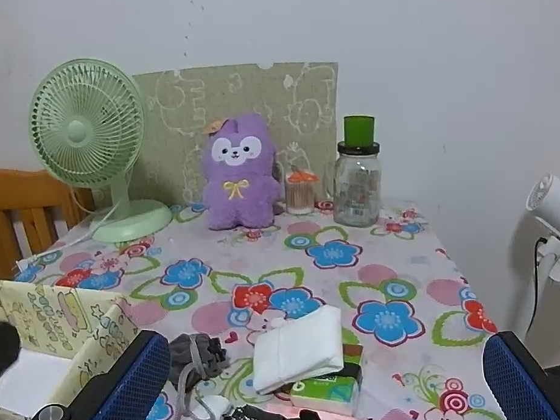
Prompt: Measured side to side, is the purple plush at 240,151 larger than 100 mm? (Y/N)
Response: Y

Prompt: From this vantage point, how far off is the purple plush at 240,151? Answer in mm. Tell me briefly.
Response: Looks like 655 mm.

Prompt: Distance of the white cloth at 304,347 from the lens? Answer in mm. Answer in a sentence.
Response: I'd estimate 312 mm.

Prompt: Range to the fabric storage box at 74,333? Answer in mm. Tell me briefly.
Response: Somewhere near 296 mm.

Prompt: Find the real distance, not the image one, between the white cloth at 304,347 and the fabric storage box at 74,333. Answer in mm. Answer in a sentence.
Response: I get 228 mm.

